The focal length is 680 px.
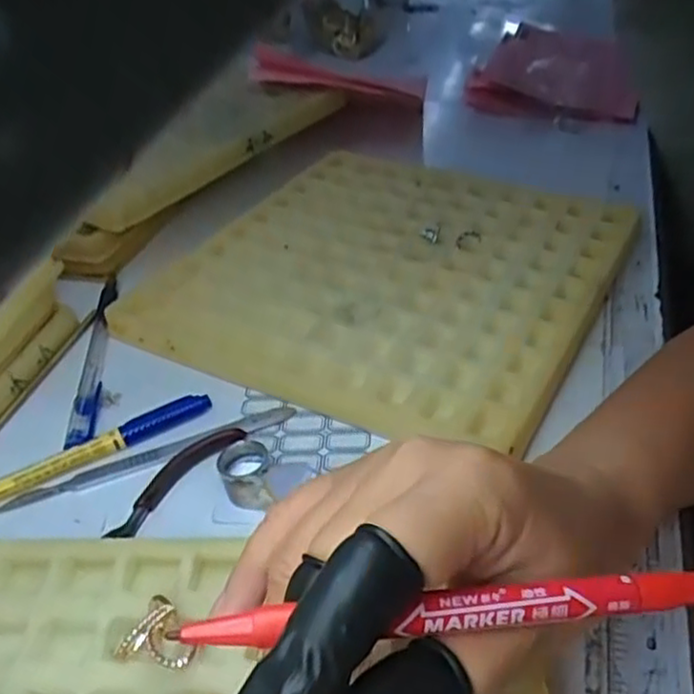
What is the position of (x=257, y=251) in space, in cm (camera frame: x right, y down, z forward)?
(-5.9, -6.3, 46.8)

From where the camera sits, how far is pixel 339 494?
0.616 feet

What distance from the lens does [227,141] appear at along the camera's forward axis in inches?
20.97

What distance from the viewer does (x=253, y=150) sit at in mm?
529

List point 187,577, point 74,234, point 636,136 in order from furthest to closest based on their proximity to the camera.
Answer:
point 636,136
point 74,234
point 187,577

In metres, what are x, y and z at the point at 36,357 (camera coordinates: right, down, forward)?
(-0.177, 0.007, 0.407)

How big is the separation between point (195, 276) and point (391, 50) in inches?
21.11

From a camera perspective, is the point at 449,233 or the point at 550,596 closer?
the point at 550,596

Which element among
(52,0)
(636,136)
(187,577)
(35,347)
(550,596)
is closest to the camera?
(550,596)

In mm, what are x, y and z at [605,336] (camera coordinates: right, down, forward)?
(151, -6, 389)

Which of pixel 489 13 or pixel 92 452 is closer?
pixel 92 452

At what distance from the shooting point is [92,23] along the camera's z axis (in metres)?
0.541

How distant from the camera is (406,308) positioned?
400mm

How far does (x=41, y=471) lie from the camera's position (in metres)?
0.339

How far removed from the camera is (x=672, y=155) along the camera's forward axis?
0.603 metres

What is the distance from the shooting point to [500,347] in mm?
366

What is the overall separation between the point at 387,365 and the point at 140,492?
135 millimetres

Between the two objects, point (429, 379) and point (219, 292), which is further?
point (219, 292)

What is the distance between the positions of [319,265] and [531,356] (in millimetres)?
155

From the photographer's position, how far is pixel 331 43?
824mm

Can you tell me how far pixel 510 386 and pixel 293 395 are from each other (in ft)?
0.375

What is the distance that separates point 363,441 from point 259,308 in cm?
11.8

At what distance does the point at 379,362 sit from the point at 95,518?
15.5 cm
